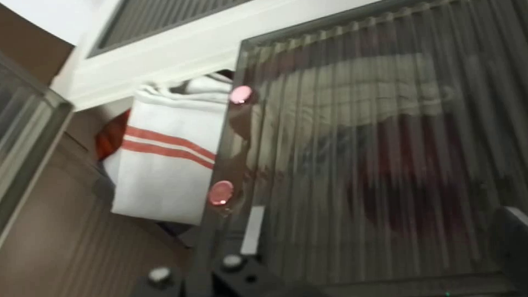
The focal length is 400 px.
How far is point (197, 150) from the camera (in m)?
0.417
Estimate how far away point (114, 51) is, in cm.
40.5
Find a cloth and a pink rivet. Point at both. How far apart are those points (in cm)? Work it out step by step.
Cloth: pixel (162, 159), depth ≈ 41.3 cm
Pink rivet: pixel (221, 192), depth ≈ 24.3 cm
Difference across the image ≈ 9.8 cm
Depth difference = 41.3 − 24.3 = 17.0 cm
Straight-line distance = √(difference across the image² + depth difference²) = √(9.8² + 17.0²) = 19.6 cm
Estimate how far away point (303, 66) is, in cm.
28.3
